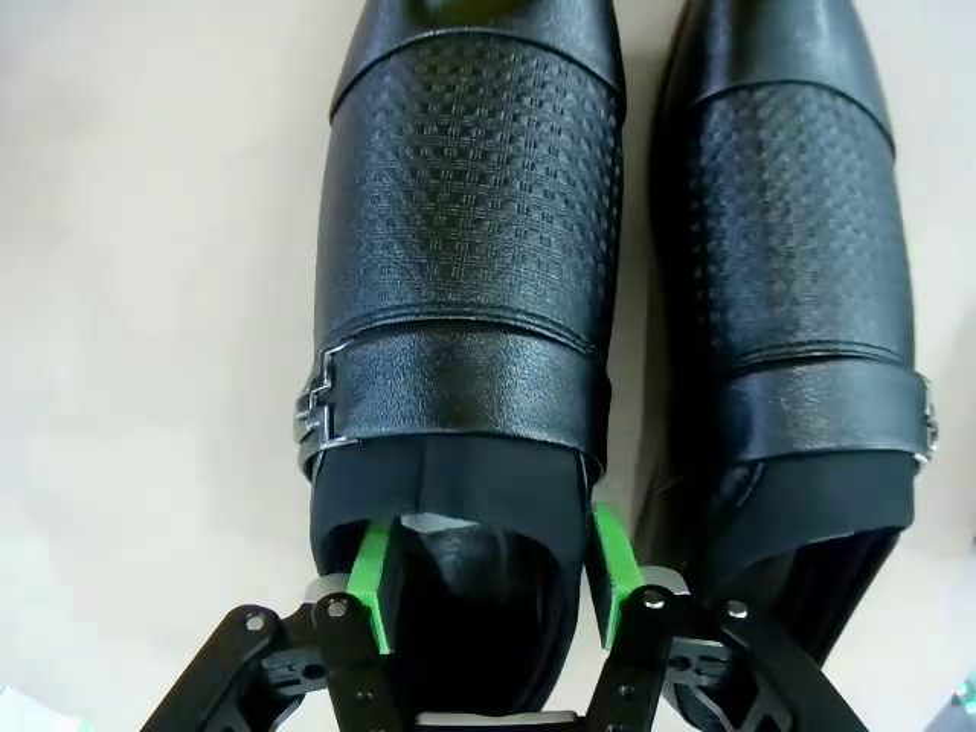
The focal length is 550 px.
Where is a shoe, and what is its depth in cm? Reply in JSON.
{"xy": [455, 400], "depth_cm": 10.6}
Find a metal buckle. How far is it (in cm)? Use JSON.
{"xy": [316, 435], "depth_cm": 11.6}
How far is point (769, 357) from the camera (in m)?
0.116
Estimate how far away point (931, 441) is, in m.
0.113
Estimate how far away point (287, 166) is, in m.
0.173
